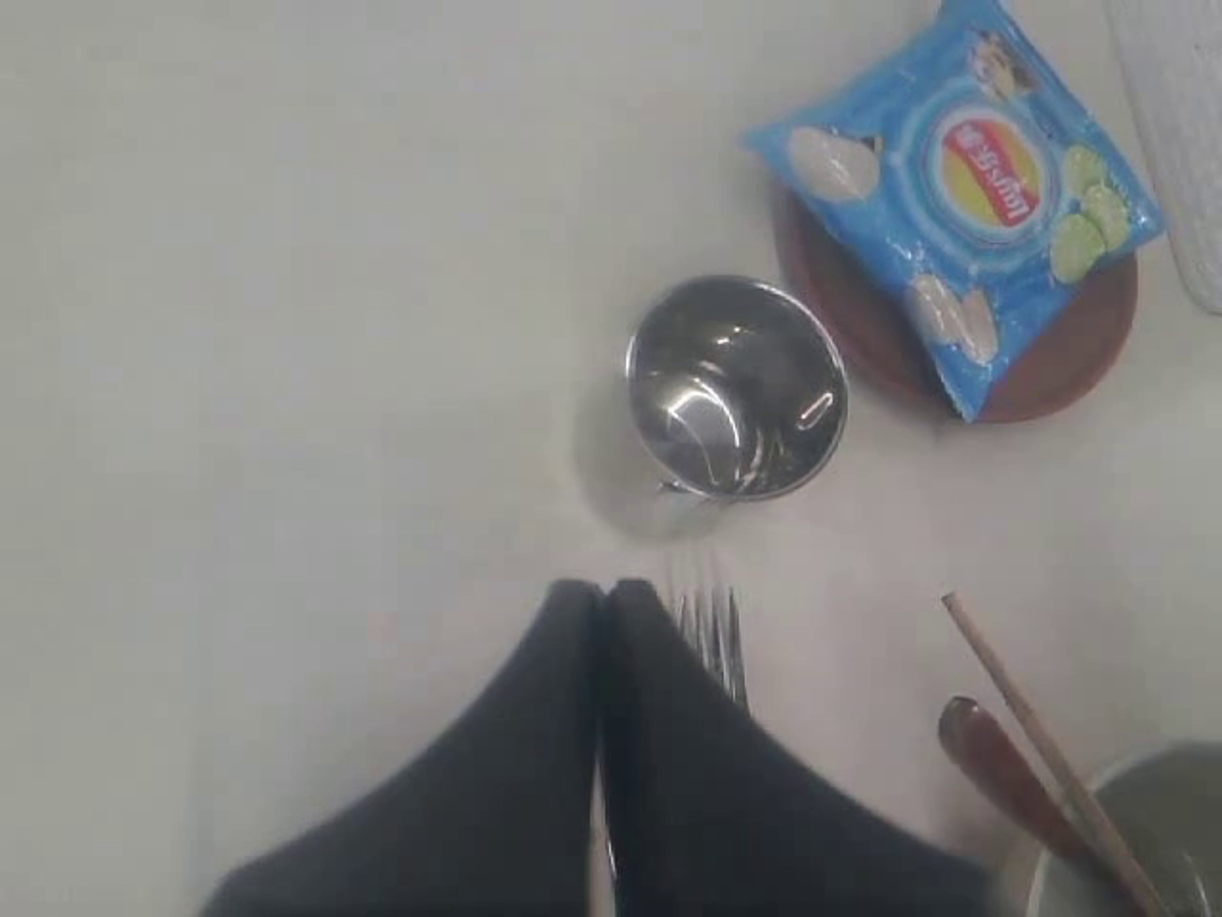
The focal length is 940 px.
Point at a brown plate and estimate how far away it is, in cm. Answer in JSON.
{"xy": [1079, 344], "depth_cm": 38.2}
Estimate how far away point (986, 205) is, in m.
0.355
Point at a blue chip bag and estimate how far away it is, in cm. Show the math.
Pixel: (957, 167)
Endpoints: (871, 69), (1061, 308)
Size in the image = √((1061 − 871)² + (308 − 69)²) = 305 px
Physical size ≈ 12.0 cm
Distance = focal length × physical size ÷ size in the image = 940 × 12.0 ÷ 305 = 37.0 cm
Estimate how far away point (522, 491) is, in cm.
32.8
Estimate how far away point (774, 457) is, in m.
0.307
